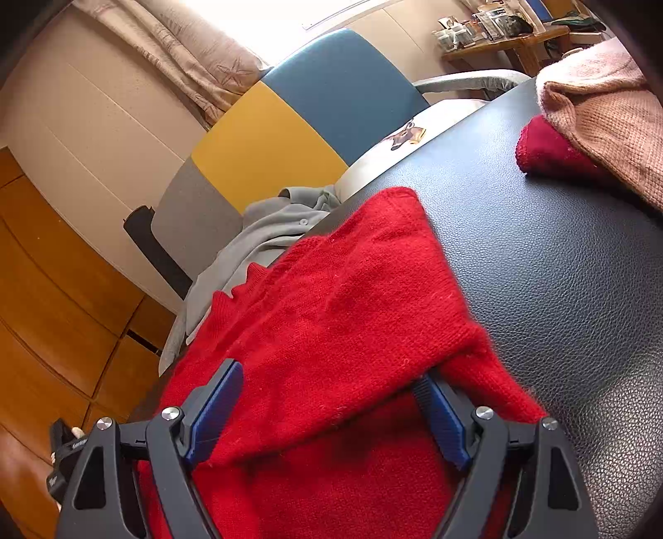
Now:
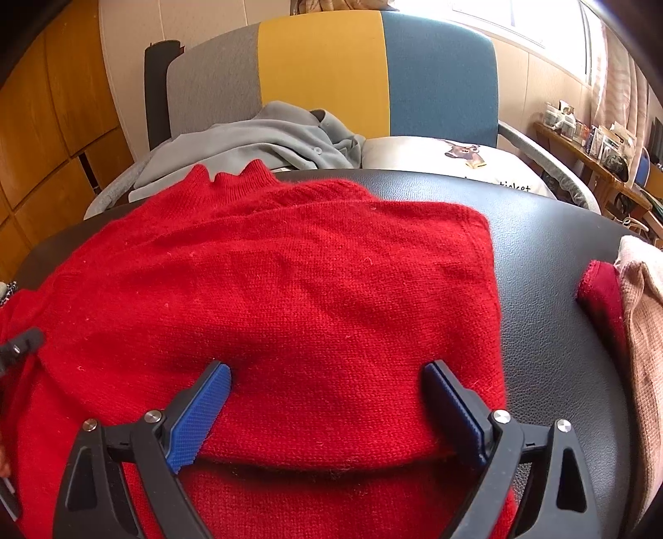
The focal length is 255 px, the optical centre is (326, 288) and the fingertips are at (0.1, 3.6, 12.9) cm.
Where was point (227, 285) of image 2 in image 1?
[263, 345]
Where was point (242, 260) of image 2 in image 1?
[267, 325]
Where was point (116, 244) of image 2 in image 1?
[189, 373]
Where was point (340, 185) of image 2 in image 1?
[306, 242]
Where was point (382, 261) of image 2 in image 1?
[343, 269]
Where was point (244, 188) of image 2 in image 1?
[250, 289]
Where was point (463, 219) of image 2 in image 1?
[389, 196]
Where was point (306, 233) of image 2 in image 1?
[298, 284]
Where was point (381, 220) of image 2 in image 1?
[340, 244]
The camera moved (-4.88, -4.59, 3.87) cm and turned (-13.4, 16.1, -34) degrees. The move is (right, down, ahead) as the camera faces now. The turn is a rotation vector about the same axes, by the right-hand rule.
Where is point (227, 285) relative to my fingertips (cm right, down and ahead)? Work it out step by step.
Same point in image 1: (263, 345)
Lens distortion: small
Corrected for the turn = (263, 345) rotated by (13.4, -16.1, 34) degrees = (177, 218)
Disparity in y = 218 - 285 = -67 px
Pixels from centre = 218 - 288 = -70 px
Depth = (focal length * move down - pixels from centre * move ahead) / disparity = (255 * (-4.59) - (-70) * 3.87) / (-67) = (-1170.45 - (-270.9)) / (-67) = -899.55 / (-67) = 13.4 cm
Right of the camera ~ -5.5 cm
Down from the camera ~ -0.2 cm
From the fingertips = (right, down, depth) - fingertips = (-5.5, -0.2, 13.4) - (0.1, 3.6, 12.9) = (-5.6, -3.8, 0.5) cm
Would the fingertips close on that exact spot? no
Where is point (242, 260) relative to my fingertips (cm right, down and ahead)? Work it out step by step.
Same point in image 1: (267, 325)
Lens distortion: small
Corrected for the turn = (267, 325) rotated by (13.4, -16.1, 34) degrees = (193, 202)
Disparity in y = 202 - 260 = -58 px
Pixels from centre = 202 - 288 = -86 px
Depth = (focal length * move down - pixels from centre * move ahead) / disparity = (255 * (-4.59) - (-86) * 3.87) / (-58) = (-1170.45 - (-332.82)) / (-58) = -837.63 / (-58) = 14.4 cm
Right of the camera ~ -5.0 cm
Down from the camera ~ -1.7 cm
From the fingertips = (right, down, depth) - fingertips = (-5.0, -1.7, 14.4) - (0.1, 3.6, 12.9) = (-5.1, -5.3, 1.5) cm
Would the fingertips close on that exact spot? no
